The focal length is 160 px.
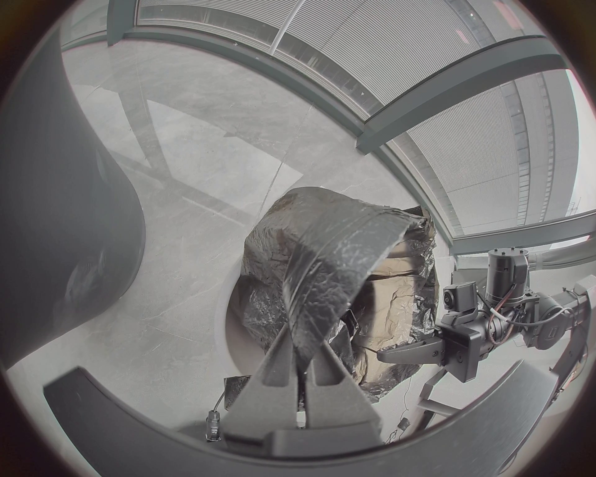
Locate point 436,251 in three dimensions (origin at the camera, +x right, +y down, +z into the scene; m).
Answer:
(1.133, 0.100, 1.052)

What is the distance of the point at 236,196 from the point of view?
0.384 metres

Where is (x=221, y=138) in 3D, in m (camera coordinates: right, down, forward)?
(-0.216, -0.284, 0.379)

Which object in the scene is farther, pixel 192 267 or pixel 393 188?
pixel 393 188

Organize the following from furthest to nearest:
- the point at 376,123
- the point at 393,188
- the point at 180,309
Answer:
the point at 393,188
the point at 376,123
the point at 180,309

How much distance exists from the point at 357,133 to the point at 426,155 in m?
0.403

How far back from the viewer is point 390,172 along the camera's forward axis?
779 mm

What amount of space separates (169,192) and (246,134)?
10.87 inches

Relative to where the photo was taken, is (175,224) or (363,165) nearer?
(175,224)

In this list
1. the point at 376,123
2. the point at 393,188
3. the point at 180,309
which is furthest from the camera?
the point at 393,188

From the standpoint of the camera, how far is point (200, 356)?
283 millimetres

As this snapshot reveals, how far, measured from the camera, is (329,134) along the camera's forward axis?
1.955 ft

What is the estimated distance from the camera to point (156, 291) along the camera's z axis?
0.866 feet

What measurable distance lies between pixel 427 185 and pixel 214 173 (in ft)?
3.783

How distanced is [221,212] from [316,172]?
13.42 inches

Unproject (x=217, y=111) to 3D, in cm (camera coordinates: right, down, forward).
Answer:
(-24.8, -39.1, 37.9)

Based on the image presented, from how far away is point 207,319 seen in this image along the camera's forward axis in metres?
0.309

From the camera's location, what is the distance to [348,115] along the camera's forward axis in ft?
2.000

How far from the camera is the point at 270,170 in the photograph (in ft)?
1.450

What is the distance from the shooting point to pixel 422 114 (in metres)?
0.395

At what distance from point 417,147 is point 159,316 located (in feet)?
3.835

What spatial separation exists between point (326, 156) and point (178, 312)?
662 mm

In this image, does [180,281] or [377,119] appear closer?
[180,281]
